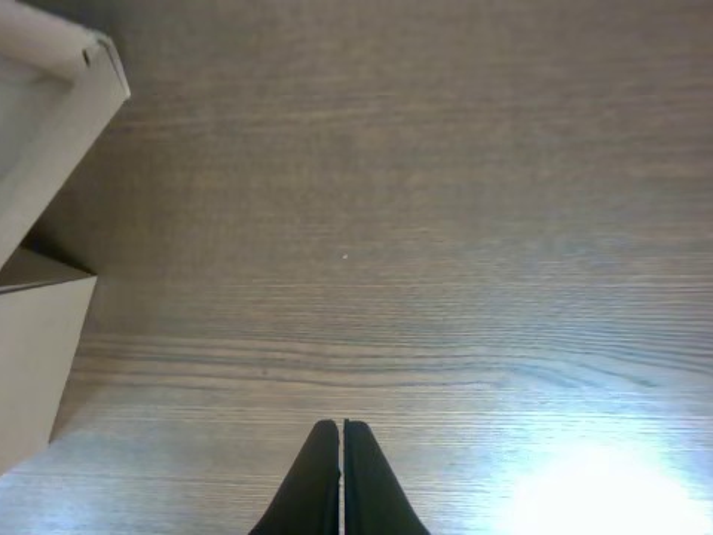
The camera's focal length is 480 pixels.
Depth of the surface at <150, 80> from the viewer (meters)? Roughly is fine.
~0.31 meters

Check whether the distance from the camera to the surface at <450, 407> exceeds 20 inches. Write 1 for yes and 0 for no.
0

